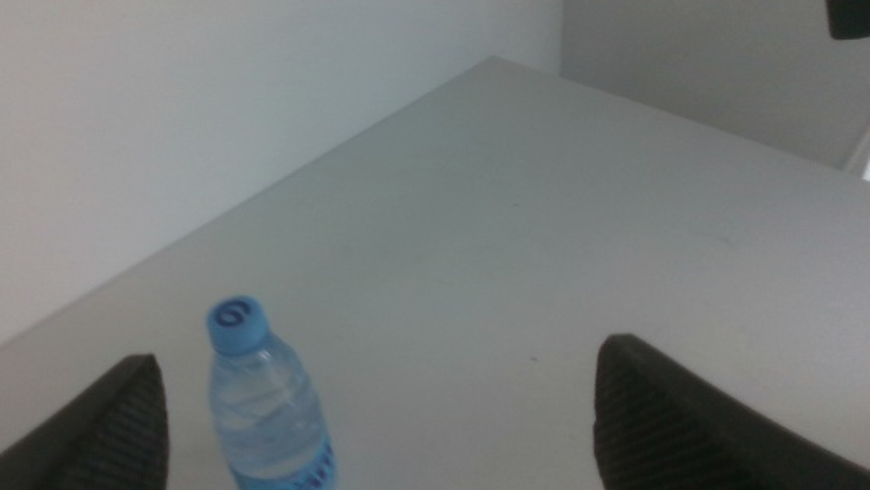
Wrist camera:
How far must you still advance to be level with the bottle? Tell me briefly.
Still 9 inches.
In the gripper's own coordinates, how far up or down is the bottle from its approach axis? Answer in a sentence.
That's 6 inches down, gripper frame.
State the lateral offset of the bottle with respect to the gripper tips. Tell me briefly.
Around 2 inches left.
